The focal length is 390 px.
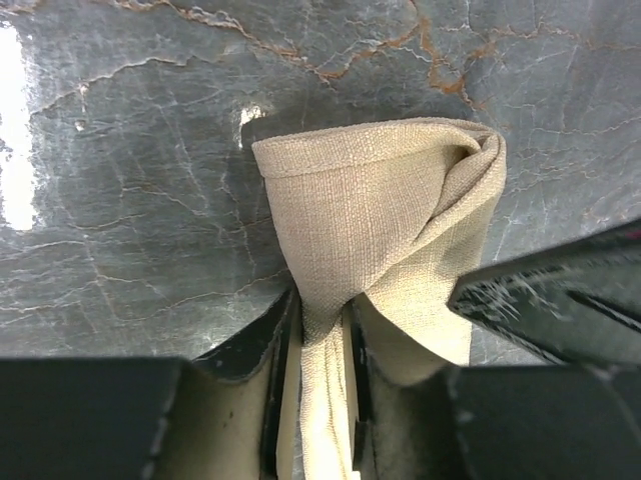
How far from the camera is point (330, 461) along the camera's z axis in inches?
7.50

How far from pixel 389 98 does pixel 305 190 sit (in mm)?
46

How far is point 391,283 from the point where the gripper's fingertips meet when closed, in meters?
0.03

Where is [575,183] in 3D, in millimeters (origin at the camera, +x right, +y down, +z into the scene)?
(126, -30, 197)

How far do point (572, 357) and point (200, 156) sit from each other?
0.427 ft

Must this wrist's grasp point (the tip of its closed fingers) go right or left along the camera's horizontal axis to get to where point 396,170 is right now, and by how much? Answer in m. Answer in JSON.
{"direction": "right", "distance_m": 0.023}

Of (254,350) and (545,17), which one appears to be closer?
(254,350)

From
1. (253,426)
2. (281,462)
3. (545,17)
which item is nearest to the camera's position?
(253,426)

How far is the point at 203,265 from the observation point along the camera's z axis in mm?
132

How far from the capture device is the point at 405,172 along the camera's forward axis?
0.12 m

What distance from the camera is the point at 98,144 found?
103 mm

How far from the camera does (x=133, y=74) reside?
10.0 centimetres

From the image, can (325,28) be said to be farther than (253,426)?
Yes

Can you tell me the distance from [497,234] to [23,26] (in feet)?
0.61

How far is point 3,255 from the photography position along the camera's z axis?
10.5 centimetres

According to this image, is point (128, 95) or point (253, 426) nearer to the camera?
point (253, 426)

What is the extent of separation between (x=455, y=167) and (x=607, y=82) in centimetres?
10.5

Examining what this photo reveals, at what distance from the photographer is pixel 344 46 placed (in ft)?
0.39

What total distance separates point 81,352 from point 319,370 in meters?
0.08

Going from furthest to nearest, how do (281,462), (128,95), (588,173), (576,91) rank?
(588,173), (576,91), (128,95), (281,462)

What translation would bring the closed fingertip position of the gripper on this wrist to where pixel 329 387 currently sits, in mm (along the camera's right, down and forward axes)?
(3, 43, 15)

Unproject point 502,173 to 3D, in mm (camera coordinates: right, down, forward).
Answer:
(60, -23, 132)

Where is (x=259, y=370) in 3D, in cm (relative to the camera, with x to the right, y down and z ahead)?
(-1.2, 2.3, 7.1)

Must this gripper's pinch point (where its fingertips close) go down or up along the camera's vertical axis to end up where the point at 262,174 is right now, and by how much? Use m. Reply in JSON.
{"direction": "up", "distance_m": 0.039}

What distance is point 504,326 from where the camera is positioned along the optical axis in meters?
0.13

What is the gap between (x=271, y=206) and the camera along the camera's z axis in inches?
4.91

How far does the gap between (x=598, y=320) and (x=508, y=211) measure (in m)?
0.08
